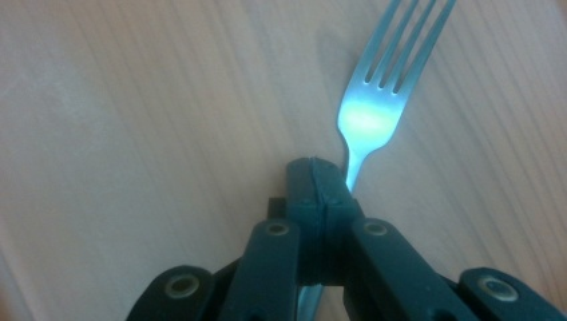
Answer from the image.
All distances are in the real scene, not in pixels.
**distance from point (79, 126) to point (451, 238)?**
About 16.5 cm.

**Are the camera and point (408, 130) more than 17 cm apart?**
No.

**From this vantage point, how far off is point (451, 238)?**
About 12.6 cm.

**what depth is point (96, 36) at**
About 11.8 cm.

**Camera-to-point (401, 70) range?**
About 12.3 cm.

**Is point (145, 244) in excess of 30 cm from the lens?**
No.

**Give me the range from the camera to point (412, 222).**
About 12.6 cm.

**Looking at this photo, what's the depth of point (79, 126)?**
About 11.9 cm.

